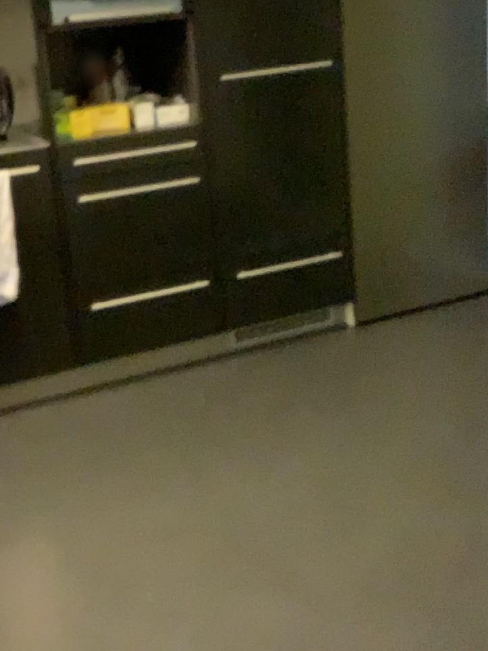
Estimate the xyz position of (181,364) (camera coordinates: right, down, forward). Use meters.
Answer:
(-0.23, 0.14, 3.96)

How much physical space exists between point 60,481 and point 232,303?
1139 mm

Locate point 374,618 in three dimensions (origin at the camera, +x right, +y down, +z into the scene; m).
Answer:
(0.29, 0.64, 2.43)

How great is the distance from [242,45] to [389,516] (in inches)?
70.0

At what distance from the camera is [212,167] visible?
12.6ft

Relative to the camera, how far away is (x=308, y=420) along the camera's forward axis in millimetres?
3457

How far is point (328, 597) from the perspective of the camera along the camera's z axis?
2523mm

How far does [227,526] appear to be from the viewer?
2.87 meters

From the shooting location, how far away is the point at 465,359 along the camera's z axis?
12.6 feet

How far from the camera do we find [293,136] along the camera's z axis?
13.0 feet

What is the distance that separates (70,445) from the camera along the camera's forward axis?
11.1 ft

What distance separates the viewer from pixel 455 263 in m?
4.44

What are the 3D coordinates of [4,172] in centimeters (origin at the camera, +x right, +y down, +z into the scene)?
(-77, -49, 348)

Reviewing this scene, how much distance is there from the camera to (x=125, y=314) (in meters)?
3.85
